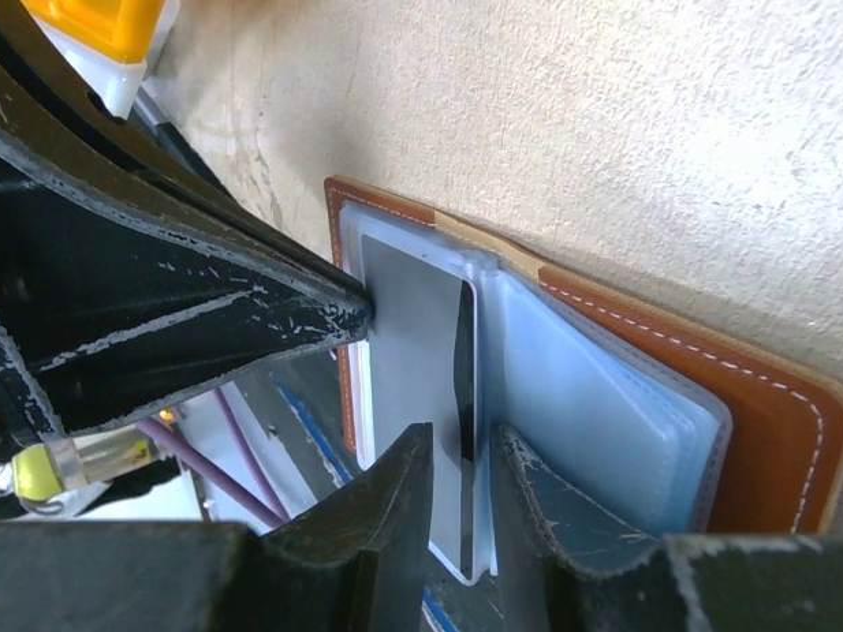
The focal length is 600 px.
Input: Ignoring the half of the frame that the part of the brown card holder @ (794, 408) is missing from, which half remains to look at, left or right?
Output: Right.
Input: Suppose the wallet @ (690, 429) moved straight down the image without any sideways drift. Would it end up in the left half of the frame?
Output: No.
